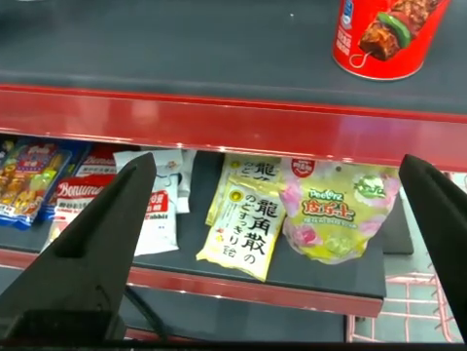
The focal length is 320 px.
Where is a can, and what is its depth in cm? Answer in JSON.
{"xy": [385, 30], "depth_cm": 19.5}
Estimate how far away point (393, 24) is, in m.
0.192
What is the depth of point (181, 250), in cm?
60.4
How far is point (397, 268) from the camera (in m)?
1.075
